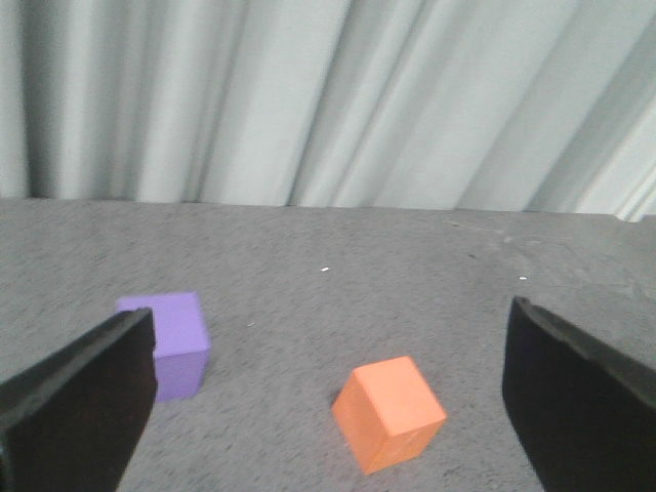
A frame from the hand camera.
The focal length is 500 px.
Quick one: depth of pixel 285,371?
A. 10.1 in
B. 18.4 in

B. 18.4 in

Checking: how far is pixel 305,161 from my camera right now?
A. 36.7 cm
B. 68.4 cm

B. 68.4 cm

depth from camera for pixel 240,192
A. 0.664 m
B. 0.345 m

A. 0.664 m

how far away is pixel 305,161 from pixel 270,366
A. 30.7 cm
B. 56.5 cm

A. 30.7 cm

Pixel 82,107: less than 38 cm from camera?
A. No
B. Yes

A. No

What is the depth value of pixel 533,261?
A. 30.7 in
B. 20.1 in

A. 30.7 in

